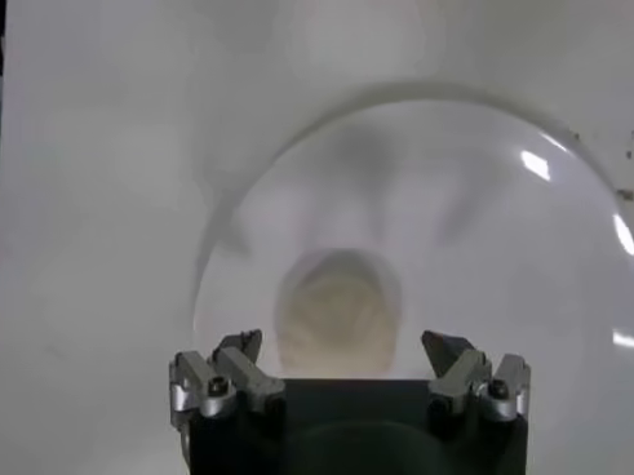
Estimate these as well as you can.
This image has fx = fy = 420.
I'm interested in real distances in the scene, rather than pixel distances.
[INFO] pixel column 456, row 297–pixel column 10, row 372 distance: 30.9cm.
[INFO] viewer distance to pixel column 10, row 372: 28.3cm.
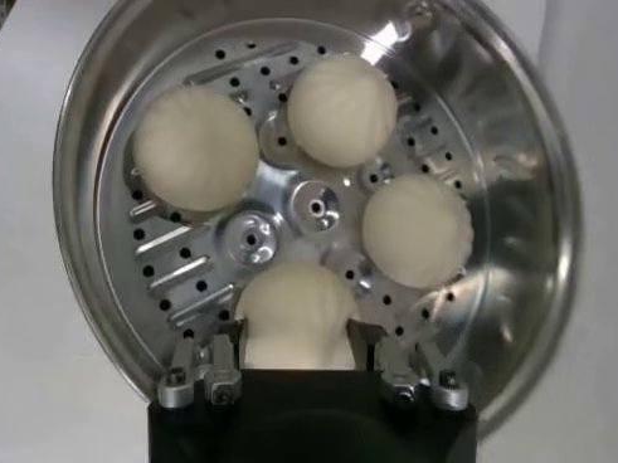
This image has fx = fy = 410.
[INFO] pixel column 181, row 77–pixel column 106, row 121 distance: 7.1cm.
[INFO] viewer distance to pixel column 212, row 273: 25.7cm.
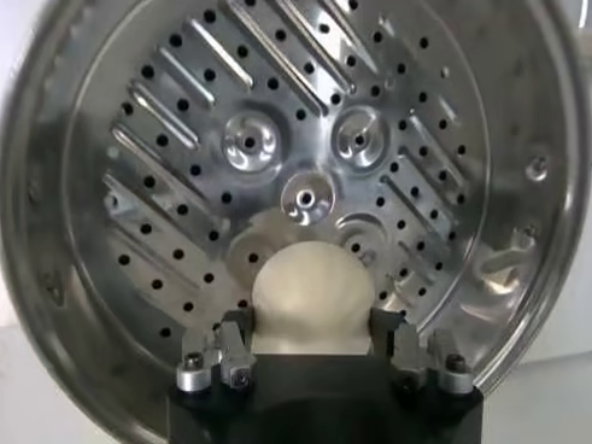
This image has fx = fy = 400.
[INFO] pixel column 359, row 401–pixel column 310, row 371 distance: 2.4cm.
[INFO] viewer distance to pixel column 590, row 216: 53.6cm.
